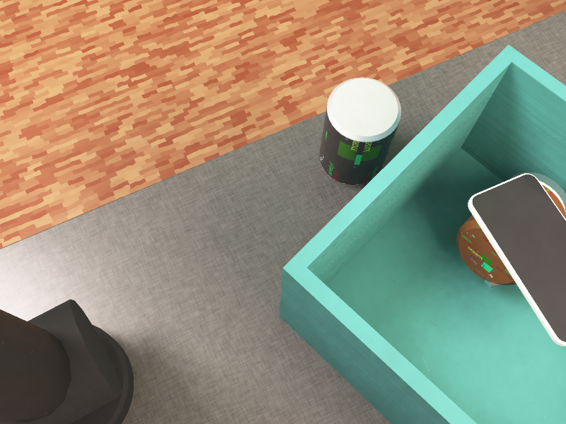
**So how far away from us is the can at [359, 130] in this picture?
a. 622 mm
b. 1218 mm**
a.

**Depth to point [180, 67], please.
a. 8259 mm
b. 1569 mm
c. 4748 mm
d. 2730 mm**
b.

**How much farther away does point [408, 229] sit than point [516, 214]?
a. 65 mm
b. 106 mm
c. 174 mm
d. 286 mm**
b.

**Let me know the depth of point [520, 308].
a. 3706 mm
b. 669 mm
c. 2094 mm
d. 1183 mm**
b.

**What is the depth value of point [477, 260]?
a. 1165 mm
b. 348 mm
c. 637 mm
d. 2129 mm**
c.

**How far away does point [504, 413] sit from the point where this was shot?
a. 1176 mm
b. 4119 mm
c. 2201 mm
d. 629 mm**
d.

